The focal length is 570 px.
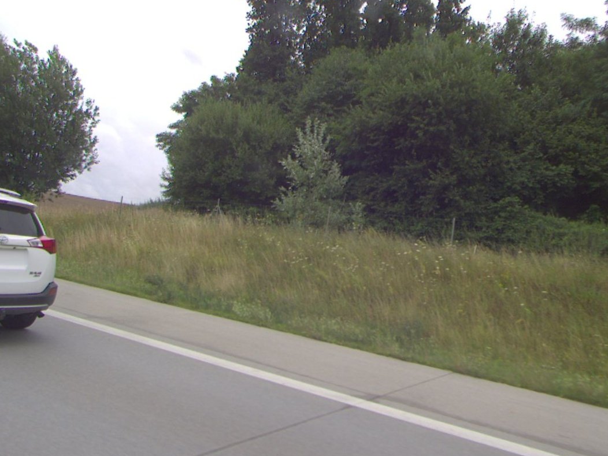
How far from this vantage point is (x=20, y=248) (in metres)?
5.29

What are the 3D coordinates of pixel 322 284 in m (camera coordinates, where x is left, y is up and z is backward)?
(-0.52, -1.47, -15.52)

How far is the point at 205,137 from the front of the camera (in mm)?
36605

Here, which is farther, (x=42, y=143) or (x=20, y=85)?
(x=20, y=85)

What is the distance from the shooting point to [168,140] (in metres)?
43.5

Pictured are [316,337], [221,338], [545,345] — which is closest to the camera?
[221,338]

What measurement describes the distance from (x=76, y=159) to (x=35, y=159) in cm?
277

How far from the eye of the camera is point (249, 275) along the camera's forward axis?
16708 millimetres

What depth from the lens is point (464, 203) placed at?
26846 mm

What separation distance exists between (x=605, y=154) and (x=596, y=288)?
16755 millimetres

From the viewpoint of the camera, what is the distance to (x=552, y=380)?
25.8 feet

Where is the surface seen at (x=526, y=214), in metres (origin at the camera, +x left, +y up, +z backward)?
(-10.96, 0.65, -27.55)

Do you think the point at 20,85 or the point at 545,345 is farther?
the point at 20,85

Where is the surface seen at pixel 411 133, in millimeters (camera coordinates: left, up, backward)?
(-5428, 4562, -28641)

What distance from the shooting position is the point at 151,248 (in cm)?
1798

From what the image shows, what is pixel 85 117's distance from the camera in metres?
37.1

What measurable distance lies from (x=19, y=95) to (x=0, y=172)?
483cm

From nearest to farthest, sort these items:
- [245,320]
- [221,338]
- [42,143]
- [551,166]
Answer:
1. [221,338]
2. [245,320]
3. [551,166]
4. [42,143]

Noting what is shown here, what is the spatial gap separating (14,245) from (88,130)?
110ft

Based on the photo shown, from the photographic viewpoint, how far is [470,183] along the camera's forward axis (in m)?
28.2

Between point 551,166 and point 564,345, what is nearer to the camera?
point 564,345

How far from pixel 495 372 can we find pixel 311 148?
17371 millimetres

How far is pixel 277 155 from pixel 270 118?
2.39 m
